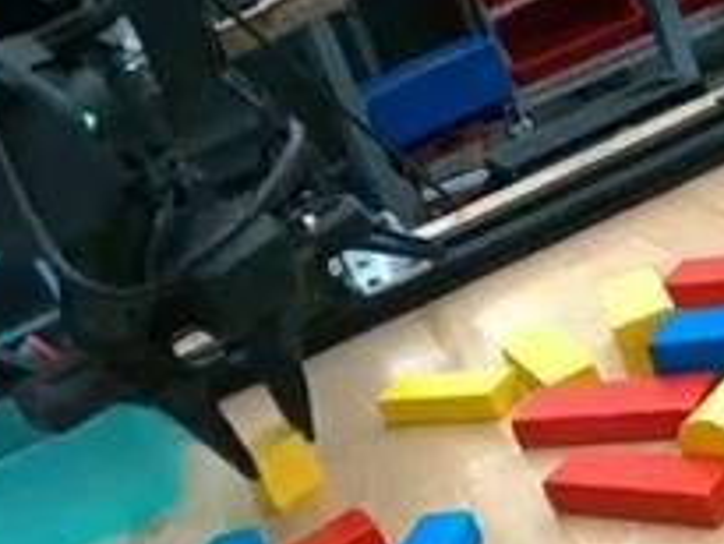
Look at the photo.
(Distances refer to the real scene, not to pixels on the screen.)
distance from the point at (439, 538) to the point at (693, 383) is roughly 12.7 cm
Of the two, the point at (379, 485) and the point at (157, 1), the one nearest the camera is the point at (379, 485).
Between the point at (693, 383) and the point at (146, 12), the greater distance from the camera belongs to the point at (146, 12).
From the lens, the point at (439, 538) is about 44.0 cm away.
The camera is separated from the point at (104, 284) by 47.4 cm.
